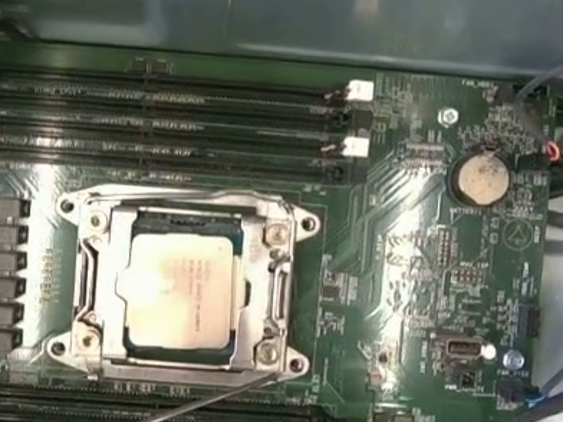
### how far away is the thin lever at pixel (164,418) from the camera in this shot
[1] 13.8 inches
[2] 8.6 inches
2

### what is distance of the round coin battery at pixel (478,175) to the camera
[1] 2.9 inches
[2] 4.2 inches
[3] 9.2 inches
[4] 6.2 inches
3

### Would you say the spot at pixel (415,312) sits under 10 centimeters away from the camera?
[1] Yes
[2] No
2

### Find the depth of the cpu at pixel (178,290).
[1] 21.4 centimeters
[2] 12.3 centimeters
1

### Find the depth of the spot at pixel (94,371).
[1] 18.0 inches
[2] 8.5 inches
2

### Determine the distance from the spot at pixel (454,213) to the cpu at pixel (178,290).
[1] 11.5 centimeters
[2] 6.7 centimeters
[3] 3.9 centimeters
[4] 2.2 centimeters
1

